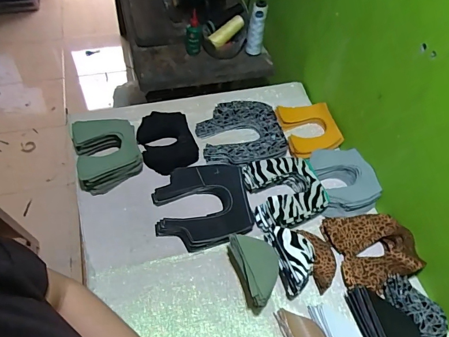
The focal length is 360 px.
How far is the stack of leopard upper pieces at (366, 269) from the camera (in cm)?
66.6
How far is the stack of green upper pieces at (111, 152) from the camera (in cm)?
78.9
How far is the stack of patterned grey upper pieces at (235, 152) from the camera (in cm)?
83.9
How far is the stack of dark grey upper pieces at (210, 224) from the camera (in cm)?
72.6
